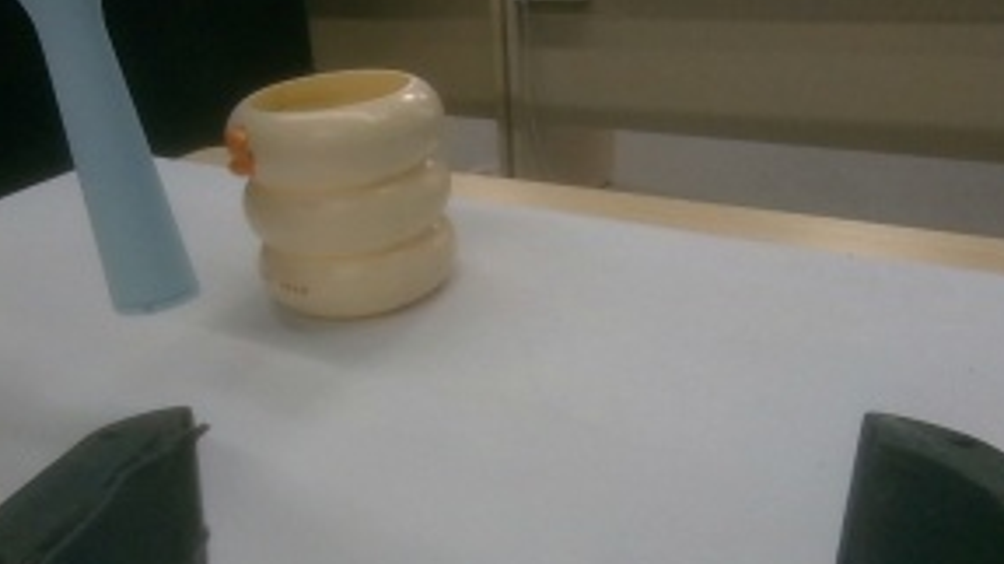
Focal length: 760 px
> Does a 20 cm opening suffice to grasp the small cream ringed pot @ <344, 190> across its width? (yes/no)
Yes
